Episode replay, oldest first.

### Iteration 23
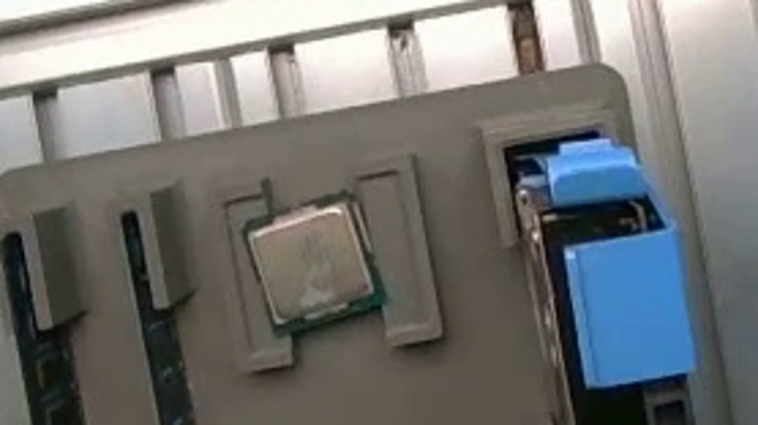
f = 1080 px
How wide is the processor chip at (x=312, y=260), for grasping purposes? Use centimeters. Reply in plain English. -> The processor chip at (x=312, y=260): about 3.5 centimetres.

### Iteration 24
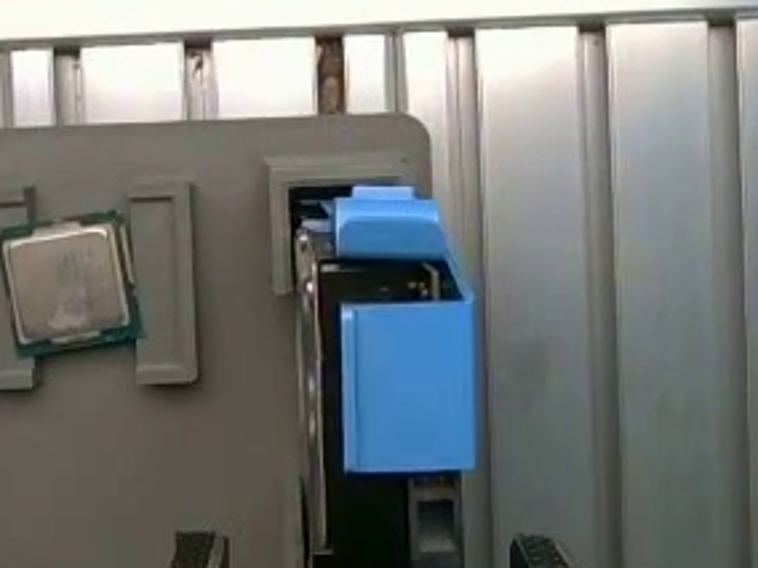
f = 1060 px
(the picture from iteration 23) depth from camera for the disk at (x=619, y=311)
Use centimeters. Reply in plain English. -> Around 19.3 centimetres.
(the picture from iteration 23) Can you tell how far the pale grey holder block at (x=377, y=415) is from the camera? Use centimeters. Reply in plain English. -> Around 34.4 centimetres.
